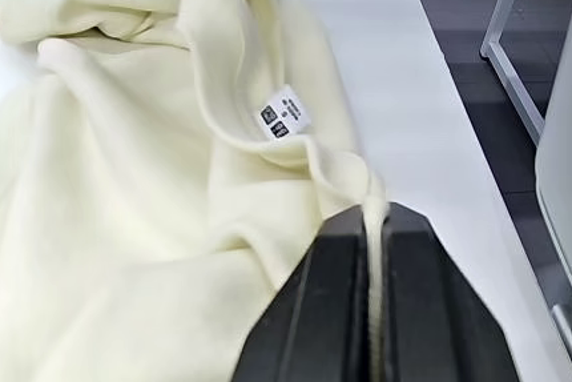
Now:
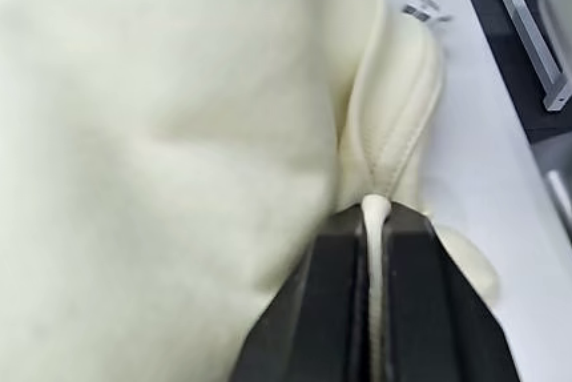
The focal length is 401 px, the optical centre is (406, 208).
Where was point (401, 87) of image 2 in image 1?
hidden
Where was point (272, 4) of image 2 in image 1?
hidden
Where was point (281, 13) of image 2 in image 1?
hidden
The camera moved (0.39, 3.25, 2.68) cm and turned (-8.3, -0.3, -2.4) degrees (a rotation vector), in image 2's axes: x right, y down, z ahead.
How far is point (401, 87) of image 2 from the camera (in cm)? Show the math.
Same point in image 1: hidden, so can't triangulate
Depth ≈ 11.2 cm
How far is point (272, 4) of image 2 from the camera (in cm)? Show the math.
Same point in image 1: hidden, so can't triangulate
Depth ≈ 8.1 cm
